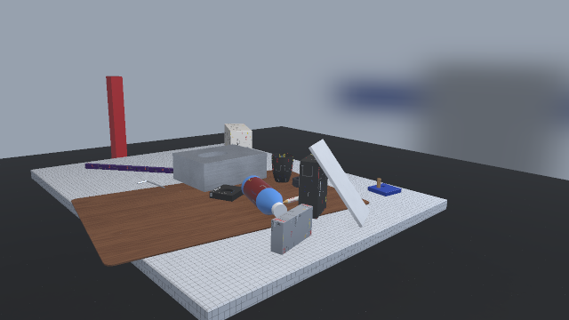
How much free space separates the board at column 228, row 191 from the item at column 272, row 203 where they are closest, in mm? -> about 11 mm
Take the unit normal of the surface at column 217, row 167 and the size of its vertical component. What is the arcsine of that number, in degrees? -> about 0 degrees
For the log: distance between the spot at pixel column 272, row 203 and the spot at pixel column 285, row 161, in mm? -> about 275 mm
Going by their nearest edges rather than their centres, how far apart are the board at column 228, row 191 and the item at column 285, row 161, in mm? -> about 125 mm
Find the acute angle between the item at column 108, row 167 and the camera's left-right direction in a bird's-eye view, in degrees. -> about 6 degrees
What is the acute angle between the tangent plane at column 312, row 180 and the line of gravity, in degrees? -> about 0 degrees
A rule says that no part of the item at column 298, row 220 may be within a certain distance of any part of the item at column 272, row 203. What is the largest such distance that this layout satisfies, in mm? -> about 48 mm
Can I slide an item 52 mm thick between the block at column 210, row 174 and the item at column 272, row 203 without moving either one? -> yes
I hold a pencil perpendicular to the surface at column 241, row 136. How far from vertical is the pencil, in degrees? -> about 90 degrees
